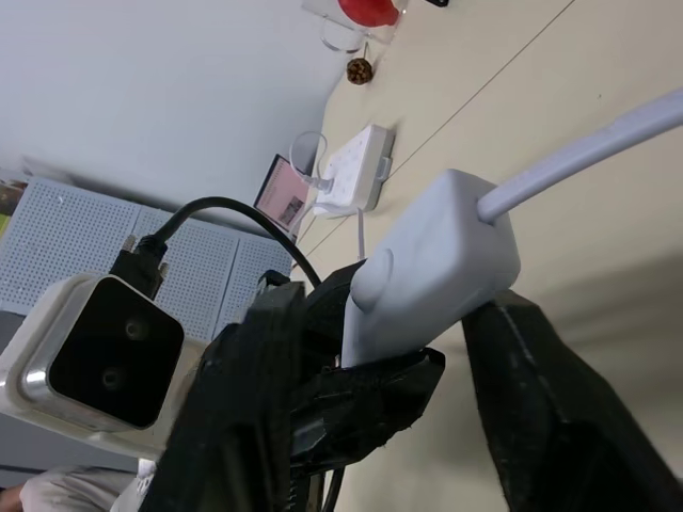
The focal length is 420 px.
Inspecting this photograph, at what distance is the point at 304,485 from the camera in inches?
5.28

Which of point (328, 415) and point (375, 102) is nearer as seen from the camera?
point (328, 415)

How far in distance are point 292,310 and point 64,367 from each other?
8.0 centimetres

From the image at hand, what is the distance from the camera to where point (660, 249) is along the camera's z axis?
0.142m

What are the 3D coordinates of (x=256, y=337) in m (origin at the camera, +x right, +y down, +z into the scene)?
(-0.014, 0.014, 0.073)

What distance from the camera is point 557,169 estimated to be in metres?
0.065

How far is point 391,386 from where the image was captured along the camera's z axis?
3.49 inches

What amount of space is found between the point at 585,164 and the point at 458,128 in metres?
0.261

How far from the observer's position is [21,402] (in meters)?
0.114

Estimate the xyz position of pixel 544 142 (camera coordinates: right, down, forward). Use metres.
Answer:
(0.107, -0.058, 0.215)

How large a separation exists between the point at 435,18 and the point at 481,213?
1.355 ft

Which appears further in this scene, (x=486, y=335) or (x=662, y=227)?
(x=662, y=227)

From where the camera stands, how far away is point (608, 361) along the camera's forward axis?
147 millimetres

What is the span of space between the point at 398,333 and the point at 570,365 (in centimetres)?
3.2

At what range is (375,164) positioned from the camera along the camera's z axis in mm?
414

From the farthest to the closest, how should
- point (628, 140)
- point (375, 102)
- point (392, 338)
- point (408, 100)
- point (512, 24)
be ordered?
point (375, 102) → point (408, 100) → point (512, 24) → point (392, 338) → point (628, 140)

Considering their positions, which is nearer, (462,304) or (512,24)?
(462,304)

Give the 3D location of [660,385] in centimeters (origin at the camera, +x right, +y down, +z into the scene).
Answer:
(10.1, 4.0, 12.9)

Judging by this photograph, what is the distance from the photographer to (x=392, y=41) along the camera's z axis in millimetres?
526

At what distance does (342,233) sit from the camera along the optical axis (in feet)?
1.675

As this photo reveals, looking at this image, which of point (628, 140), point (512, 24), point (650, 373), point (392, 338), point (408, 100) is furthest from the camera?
point (408, 100)

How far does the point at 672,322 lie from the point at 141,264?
0.623 ft

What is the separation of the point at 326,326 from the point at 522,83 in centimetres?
19.9
